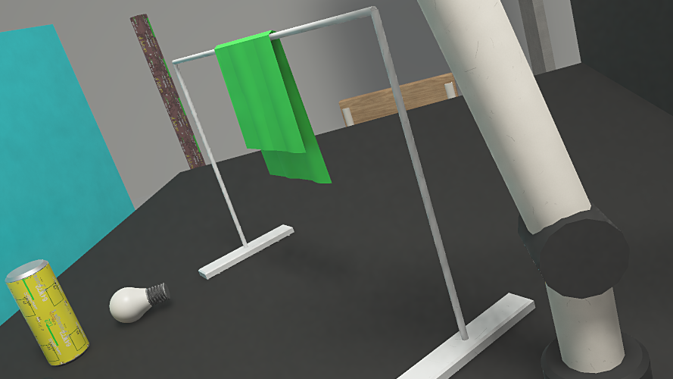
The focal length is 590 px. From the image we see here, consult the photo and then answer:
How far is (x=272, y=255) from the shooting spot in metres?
0.898

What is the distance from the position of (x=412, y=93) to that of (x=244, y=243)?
126.6 cm

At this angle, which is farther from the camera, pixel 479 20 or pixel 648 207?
pixel 648 207

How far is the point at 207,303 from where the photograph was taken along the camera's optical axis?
2.655ft

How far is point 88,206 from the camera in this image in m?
1.575

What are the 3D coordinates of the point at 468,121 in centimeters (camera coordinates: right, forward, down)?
(28.3, 126.8, -14.5)

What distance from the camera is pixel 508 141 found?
0.369 m

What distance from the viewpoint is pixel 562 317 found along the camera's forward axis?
0.415 m

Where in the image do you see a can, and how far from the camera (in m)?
[48, 312], 0.743 m

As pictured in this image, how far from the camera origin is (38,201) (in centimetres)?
139.8

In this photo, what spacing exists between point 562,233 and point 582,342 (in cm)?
9.2

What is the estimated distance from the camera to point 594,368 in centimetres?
41.6

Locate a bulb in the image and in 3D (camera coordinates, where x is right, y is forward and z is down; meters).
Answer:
[136,302], at (-0.273, 0.808, 0.154)

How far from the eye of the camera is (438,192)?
3.057 ft

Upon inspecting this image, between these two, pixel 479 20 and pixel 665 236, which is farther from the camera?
pixel 665 236

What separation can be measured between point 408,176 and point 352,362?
519 mm

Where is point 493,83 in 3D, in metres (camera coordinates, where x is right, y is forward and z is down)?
(0.094, 0.355, -0.064)

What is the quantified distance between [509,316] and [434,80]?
1548mm

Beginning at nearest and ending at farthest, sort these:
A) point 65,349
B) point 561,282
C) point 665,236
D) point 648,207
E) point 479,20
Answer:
point 479,20, point 561,282, point 665,236, point 648,207, point 65,349
